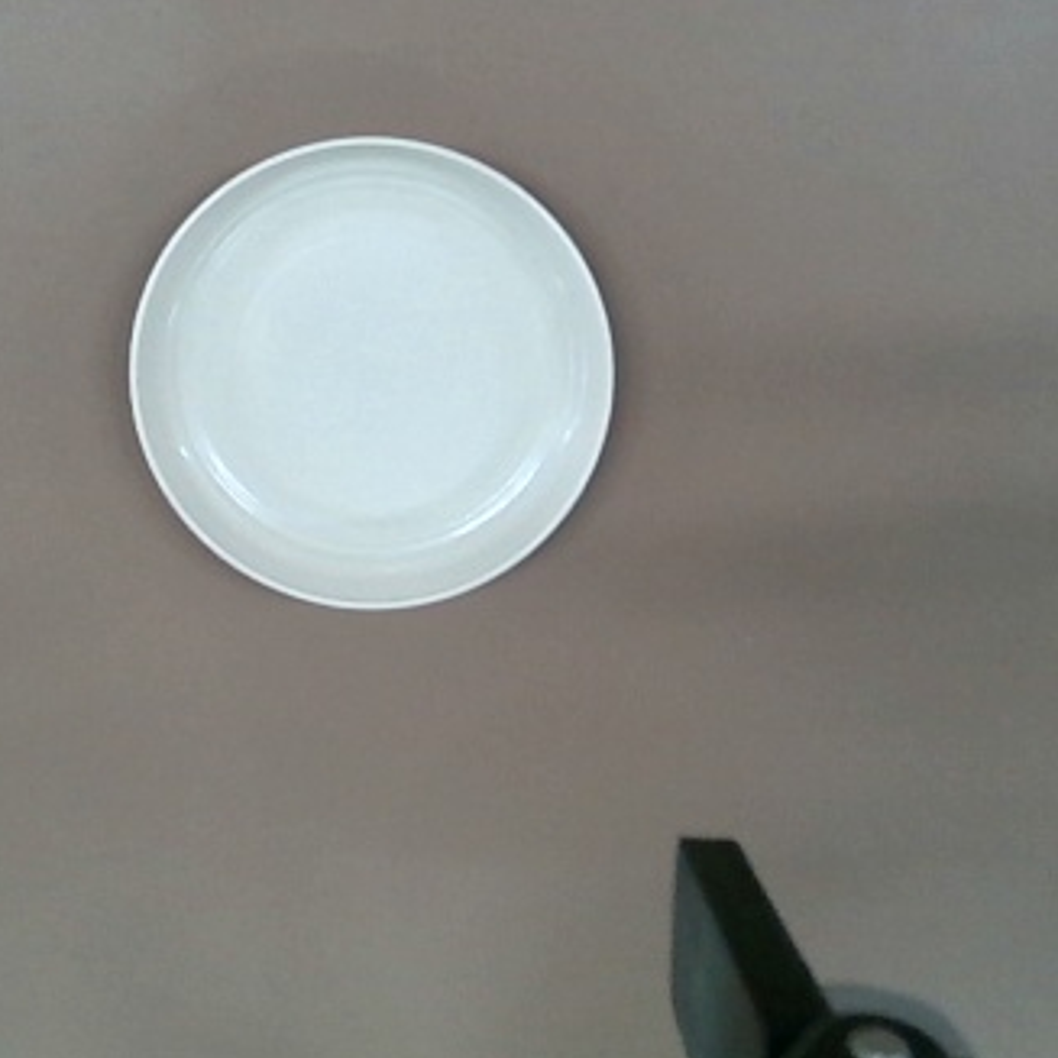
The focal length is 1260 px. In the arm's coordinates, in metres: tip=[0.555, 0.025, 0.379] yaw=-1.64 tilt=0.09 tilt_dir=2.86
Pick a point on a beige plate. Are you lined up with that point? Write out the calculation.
Beige plate: at (373, 367)
Going straight down, the gripper lands at: (383, 365)
Gap right in the picture: about -0.004 m
Gap up in the picture: about -0.001 m
Picture right, in the arm's axes = (cos(yaw), sin(yaw)) = (cos(-1.64), sin(-1.64)) = (-0.069, -0.998)
Picture up, in the arm's axes = (-sin(yaw), cos(yaw)) = (0.998, -0.069)
Move = gap right * picture right + gap up * picture up = -0.004 * (-0.069, -0.998) + (-0.001) * (0.998, -0.069) = (-0.001, 0.004) m
Target = tip + move = (0.555, 0.025) + (-0.001, 0.004) = (0.554, 0.029) m
Length of the move = sqrt((-0.001)^2 + 0.004^2) = 0.004 m
Lined up (within 0.02 m)? 0.004 < 0.02, so yes
